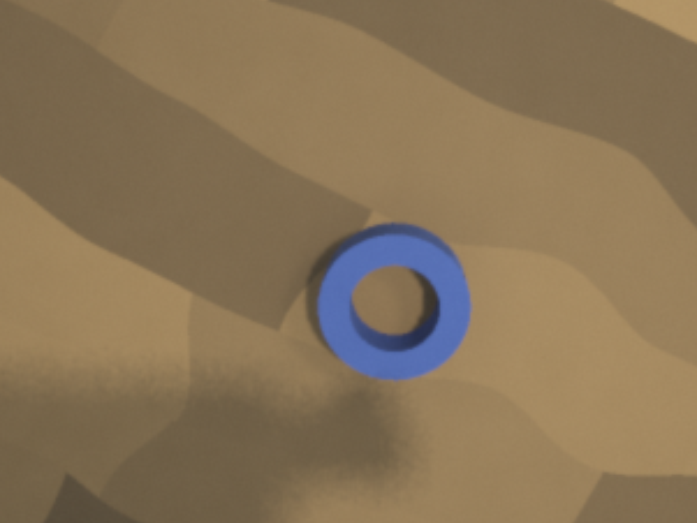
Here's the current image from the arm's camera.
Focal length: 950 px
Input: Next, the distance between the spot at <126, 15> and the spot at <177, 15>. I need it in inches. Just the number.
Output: 0.7
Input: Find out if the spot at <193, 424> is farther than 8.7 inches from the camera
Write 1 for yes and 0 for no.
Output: 1
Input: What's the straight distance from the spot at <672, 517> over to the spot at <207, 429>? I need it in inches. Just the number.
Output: 7.4
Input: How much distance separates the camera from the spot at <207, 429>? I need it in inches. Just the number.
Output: 14.5
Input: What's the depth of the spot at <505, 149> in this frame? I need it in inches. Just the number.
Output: 13.2
